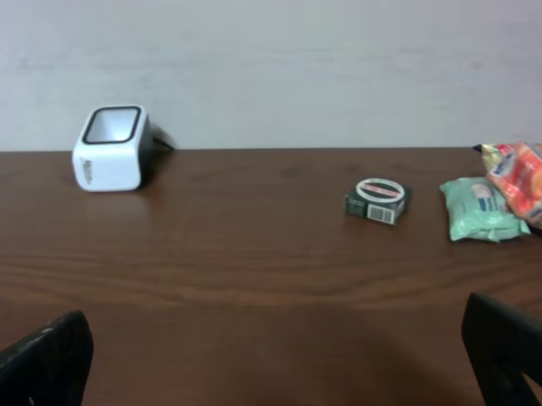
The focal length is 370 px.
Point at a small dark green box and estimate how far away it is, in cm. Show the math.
Pixel: (376, 199)
Opposite edges: (349, 191), (405, 206)
Size in the image = sqrt((405 - 349)^2 + (206 - 191)^2) = 58 px
Actual size: about 6.6 cm
Depth = focal length * actual size / size in the image = 370 * 6.6 / 58 = 42.1 cm
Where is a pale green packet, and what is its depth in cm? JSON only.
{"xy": [481, 218], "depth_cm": 37.8}
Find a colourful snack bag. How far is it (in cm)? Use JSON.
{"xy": [534, 187], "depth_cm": 35.8}
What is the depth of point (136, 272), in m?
0.369
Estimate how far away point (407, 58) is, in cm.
54.1
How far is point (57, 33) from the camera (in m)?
0.544
